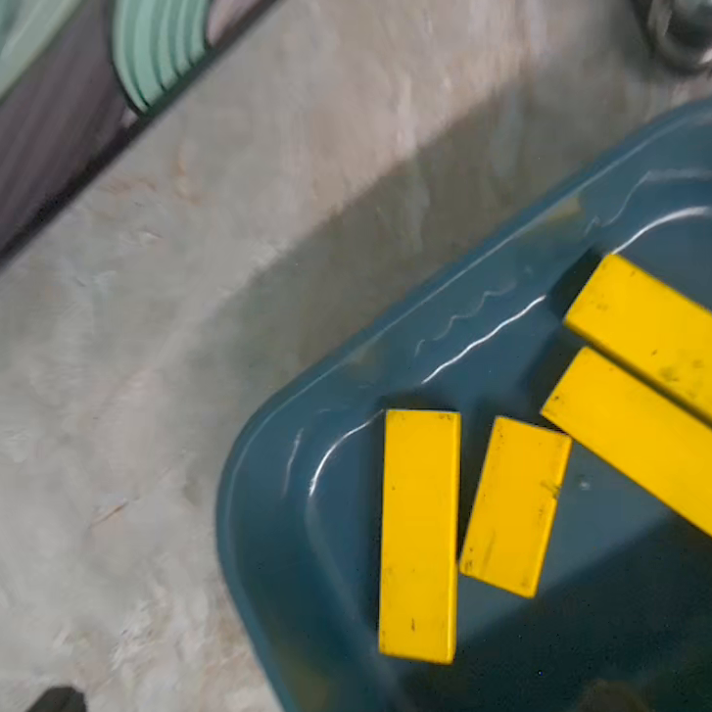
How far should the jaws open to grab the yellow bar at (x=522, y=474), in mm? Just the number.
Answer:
29
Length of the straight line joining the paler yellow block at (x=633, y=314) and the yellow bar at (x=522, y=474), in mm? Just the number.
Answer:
69
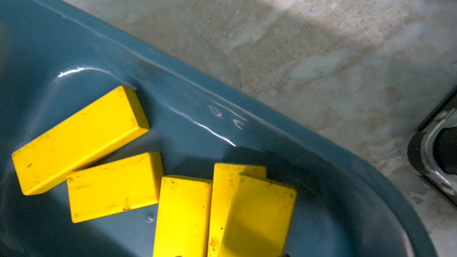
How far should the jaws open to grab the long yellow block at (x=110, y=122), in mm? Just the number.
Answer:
31
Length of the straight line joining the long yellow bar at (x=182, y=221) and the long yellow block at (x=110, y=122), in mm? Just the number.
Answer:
69
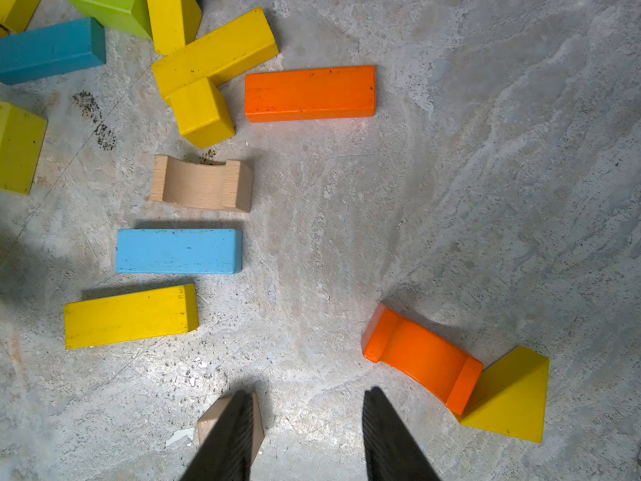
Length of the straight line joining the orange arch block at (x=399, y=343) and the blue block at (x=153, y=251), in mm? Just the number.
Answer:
171
